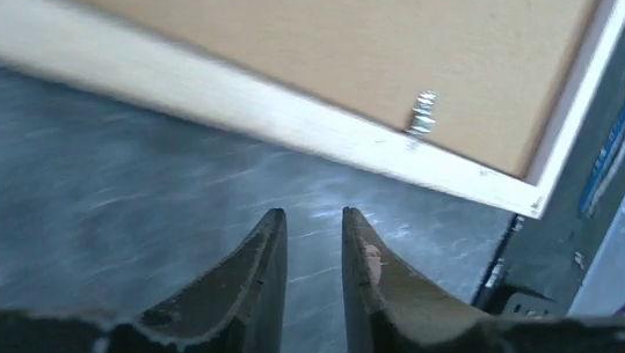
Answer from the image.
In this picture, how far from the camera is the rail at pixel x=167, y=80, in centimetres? ~13.3 centimetres
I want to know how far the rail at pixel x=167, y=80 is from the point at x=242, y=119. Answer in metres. ~0.027 metres
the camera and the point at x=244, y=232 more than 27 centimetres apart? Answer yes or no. No
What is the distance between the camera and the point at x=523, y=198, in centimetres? ~26.2 centimetres
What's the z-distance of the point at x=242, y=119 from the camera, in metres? ~0.152 metres
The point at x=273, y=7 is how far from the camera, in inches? ~5.6 inches
